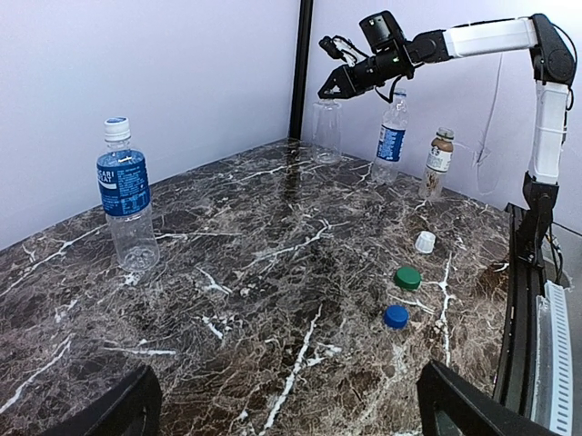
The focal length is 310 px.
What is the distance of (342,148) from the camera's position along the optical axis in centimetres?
98.0

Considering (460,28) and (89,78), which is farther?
(89,78)

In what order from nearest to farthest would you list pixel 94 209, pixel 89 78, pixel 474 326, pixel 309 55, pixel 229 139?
pixel 474 326 → pixel 89 78 → pixel 94 209 → pixel 229 139 → pixel 309 55

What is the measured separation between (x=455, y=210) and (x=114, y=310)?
2.262ft

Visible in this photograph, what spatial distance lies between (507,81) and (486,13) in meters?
0.190

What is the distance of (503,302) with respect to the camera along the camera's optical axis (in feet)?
1.264

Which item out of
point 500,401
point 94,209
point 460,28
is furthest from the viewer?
point 94,209

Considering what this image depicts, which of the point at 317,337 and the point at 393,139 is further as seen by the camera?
the point at 393,139

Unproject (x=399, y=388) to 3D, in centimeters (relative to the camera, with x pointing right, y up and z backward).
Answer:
(12.0, -17.6, -27.6)

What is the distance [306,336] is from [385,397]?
112 millimetres

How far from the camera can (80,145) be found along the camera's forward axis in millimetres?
501

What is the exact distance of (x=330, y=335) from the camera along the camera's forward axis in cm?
33.8

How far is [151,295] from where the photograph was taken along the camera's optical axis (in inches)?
14.39

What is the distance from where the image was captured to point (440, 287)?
41.6 cm

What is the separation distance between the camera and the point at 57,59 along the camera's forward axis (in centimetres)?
39.7

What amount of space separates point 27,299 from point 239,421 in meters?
0.331

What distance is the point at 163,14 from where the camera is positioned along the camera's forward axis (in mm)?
524

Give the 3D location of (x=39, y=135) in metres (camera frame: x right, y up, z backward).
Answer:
(-0.435, 0.148, -0.424)

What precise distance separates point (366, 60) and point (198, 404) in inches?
24.15

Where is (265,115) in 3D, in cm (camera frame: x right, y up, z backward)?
(-5.5, 31.8, -92.7)

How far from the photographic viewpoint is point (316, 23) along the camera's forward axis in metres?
0.867

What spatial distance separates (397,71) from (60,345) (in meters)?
0.672
